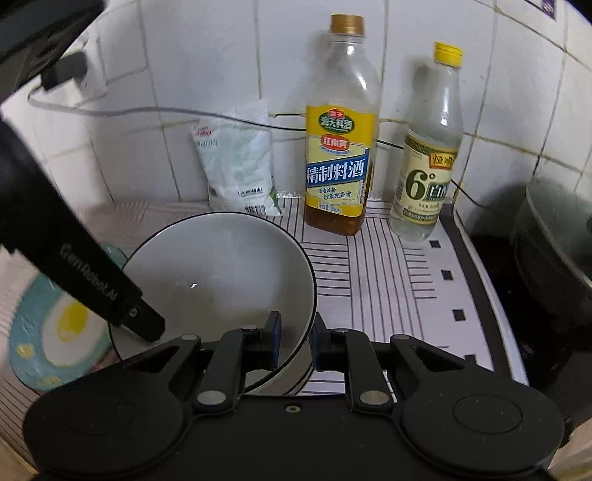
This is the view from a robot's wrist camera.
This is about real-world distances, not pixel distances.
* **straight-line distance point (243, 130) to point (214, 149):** 1.7 inches
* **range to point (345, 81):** 9.0 inches
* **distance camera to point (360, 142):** 10.1 inches
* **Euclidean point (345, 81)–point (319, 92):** 1.2 inches
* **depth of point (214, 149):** 12.4 inches
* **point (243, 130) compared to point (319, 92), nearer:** point (319, 92)
